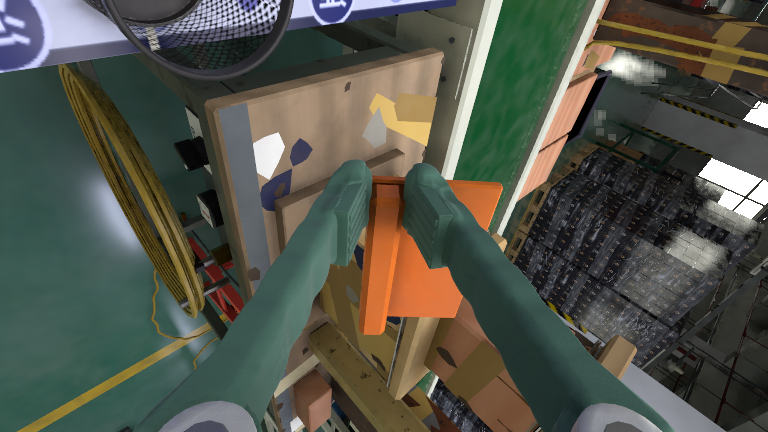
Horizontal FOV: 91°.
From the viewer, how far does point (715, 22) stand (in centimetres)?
62.7

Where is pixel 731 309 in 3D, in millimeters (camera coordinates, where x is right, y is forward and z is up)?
(8750, 9516, -2354)

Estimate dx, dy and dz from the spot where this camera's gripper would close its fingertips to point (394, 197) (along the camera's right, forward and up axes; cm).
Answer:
(0.3, -1.0, -0.2)

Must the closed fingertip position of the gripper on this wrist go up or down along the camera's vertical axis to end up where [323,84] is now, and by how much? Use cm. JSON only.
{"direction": "up", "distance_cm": 11.2}

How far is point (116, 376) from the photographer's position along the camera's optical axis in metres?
1.537

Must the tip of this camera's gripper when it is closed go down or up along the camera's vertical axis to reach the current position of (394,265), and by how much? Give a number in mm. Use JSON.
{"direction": "down", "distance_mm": 36}

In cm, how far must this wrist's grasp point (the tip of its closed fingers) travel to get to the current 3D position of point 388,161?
29.3

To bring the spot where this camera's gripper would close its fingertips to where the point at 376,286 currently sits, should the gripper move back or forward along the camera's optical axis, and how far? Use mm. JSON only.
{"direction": "forward", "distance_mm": 26}

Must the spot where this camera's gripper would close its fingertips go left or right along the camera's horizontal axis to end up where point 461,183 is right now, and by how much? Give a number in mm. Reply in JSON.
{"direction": "right", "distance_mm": 36}

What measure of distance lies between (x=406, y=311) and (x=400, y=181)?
0.341 feet

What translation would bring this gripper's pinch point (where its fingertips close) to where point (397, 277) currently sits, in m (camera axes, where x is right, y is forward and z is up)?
(0.007, 0.045, -0.047)

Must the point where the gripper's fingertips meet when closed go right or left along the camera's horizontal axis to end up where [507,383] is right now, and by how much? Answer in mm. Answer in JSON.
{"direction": "right", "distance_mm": 111}

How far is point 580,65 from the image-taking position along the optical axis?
805 millimetres

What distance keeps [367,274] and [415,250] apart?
0.030 meters

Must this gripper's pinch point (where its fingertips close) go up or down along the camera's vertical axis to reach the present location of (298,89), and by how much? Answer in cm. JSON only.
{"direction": "up", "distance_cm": 10.3}

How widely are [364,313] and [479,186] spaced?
99 mm

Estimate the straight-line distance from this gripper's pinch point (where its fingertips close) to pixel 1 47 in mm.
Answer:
213

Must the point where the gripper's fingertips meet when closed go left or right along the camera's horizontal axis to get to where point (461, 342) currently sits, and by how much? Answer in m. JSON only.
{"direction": "right", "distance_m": 0.075}

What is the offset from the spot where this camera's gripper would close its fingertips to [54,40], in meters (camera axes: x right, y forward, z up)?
(-0.182, 0.031, 0.086)

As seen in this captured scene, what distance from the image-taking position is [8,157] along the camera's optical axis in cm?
91.5
